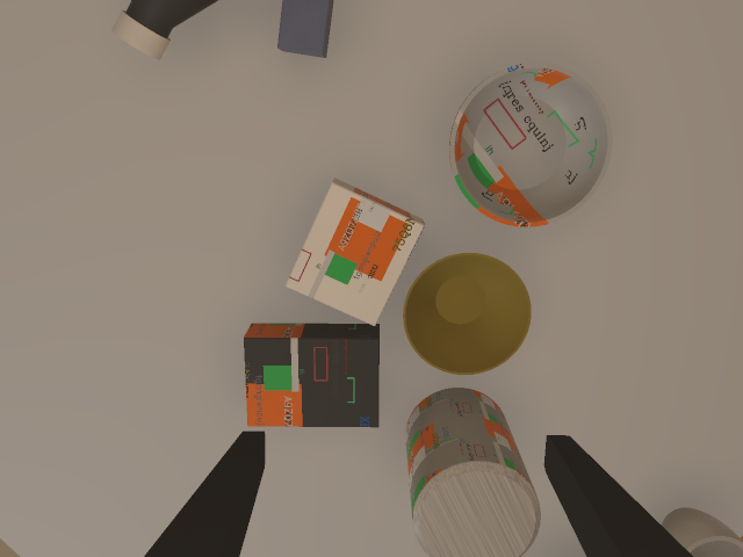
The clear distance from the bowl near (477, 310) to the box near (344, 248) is 0.4 inches.
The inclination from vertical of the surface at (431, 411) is 0°.
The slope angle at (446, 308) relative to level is 0°.
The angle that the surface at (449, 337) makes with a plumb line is 41°.
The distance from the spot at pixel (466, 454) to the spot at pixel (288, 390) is 5.1 inches.
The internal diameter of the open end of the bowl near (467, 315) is 3.1 inches.
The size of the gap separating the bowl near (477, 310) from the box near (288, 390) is 0.7 inches.
